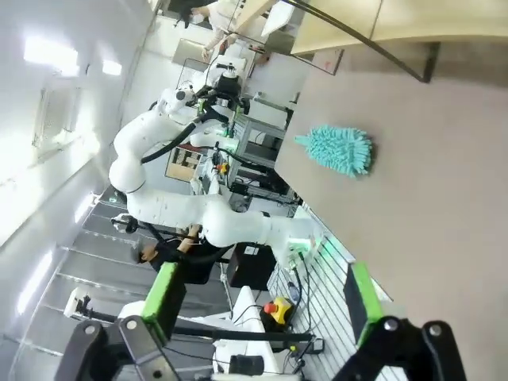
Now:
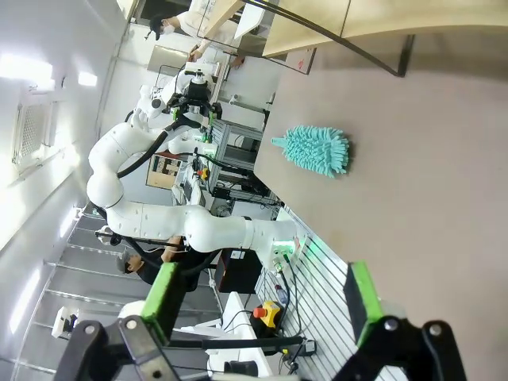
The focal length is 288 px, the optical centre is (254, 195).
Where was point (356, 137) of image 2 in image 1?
[379, 139]
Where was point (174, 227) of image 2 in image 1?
[193, 217]
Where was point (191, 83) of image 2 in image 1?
[222, 77]
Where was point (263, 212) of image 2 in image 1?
[279, 210]
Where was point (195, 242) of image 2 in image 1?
[211, 235]
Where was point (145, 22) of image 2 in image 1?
[172, 15]
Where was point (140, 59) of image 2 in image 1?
[165, 51]
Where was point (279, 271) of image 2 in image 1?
[293, 268]
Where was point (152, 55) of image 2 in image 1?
[177, 47]
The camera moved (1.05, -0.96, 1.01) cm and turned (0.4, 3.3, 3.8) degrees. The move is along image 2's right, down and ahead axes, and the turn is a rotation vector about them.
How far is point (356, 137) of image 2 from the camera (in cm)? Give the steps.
Match in image 1: (379, 139)
Lens distortion: too large to triangulate
Depth ≈ 59.3 cm
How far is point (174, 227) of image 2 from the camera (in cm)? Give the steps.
Match in image 1: (193, 217)
Lens distortion: small
Corrected for the turn = (193, 217) rotated by (-0.4, -3.3, -3.8) degrees = (177, 224)
Disparity in x = 177 - 174 = 3 px, too small to triangulate
Depth ≈ 85.2 cm
